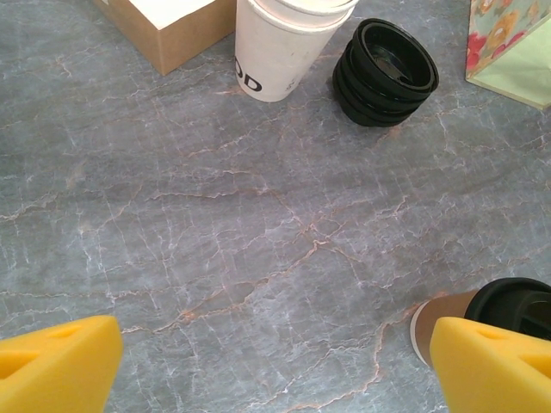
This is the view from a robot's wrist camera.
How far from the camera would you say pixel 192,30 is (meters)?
approx. 0.288 meters

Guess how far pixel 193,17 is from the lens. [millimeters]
approx. 275 millimeters

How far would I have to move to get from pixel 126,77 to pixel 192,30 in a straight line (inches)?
approx. 2.9 inches

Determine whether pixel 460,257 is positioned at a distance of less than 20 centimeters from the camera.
no

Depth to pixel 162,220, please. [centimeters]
approx. 27.9 centimeters

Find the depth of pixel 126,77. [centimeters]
approx. 30.4 centimeters

